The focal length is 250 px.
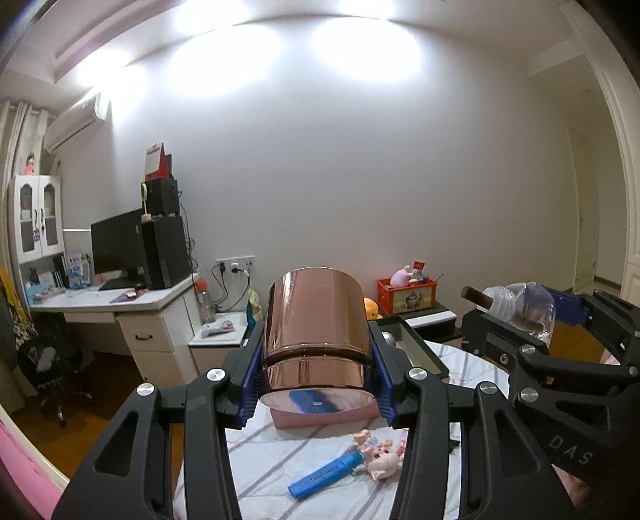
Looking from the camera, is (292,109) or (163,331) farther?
(292,109)

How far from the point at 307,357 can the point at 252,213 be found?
1.388 meters

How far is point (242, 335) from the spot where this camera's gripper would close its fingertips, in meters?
1.159

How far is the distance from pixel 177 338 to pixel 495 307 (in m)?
1.234

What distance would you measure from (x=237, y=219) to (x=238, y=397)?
55.57 inches

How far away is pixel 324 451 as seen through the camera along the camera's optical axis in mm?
261

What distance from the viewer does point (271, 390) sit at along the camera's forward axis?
2.81 inches

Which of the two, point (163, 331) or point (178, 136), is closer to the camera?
point (163, 331)

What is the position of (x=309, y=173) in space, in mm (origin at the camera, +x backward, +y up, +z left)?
(-1357, 516, 29)

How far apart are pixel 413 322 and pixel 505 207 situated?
128.1 centimetres

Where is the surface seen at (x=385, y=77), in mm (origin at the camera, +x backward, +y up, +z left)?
(-1251, 1238, -479)

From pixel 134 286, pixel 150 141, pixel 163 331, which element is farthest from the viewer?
pixel 150 141

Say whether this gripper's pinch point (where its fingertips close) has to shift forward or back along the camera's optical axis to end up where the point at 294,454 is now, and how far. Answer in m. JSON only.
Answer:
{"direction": "forward", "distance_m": 0.127}

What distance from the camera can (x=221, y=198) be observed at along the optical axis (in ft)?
4.421

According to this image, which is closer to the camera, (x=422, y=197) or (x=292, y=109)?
(x=292, y=109)

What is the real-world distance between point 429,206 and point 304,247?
0.845 m

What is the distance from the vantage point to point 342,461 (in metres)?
0.229

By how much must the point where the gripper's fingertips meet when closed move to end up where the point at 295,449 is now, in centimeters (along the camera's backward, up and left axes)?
(-13.5, -21.9, 2.5)

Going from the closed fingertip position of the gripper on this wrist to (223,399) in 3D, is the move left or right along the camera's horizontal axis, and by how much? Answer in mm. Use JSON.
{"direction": "left", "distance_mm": 28}

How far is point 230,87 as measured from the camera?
1207 millimetres

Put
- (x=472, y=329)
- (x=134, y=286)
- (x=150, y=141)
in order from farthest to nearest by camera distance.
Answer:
(x=150, y=141)
(x=134, y=286)
(x=472, y=329)

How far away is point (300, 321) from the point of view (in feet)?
0.269

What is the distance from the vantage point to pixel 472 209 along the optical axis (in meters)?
1.466

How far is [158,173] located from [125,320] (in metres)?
0.766

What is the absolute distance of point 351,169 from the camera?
136.8 centimetres

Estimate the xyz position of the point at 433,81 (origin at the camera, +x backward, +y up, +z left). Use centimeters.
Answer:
(-126.2, 132.1, -86.8)

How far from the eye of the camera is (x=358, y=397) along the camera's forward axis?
0.249ft
